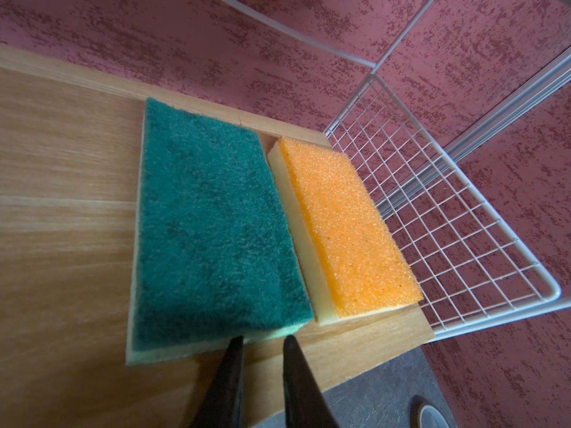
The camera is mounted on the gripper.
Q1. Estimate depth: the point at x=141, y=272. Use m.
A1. 0.077 m

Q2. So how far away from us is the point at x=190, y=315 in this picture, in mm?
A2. 78 mm

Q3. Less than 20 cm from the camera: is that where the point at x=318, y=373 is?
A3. yes

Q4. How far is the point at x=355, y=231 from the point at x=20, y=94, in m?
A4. 0.194 m

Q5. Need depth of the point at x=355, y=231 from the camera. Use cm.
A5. 15.6 cm

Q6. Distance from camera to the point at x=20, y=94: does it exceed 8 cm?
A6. yes

